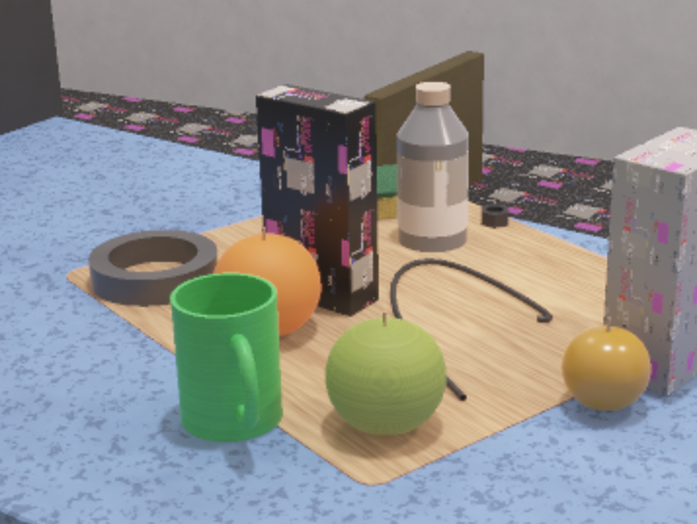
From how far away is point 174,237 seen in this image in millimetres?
1158

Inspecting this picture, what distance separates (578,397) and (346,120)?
27.2cm

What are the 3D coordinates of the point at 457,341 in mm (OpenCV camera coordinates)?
(84, 61, 1014)

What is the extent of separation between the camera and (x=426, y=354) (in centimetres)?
86.0

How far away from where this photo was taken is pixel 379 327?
0.869 meters

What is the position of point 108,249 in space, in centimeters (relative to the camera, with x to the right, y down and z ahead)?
(-20.7, -1.1, 113.7)

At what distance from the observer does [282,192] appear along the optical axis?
3.469 ft

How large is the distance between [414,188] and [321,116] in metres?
0.176

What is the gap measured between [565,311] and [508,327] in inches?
2.17

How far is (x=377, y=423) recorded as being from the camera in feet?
2.815

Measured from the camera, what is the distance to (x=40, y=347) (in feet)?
3.366

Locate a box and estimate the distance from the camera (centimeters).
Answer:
(676, 249), 88.3 centimeters

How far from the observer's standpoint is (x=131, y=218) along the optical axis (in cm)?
127.3

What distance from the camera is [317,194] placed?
1.034 metres

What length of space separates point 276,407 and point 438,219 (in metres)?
0.323
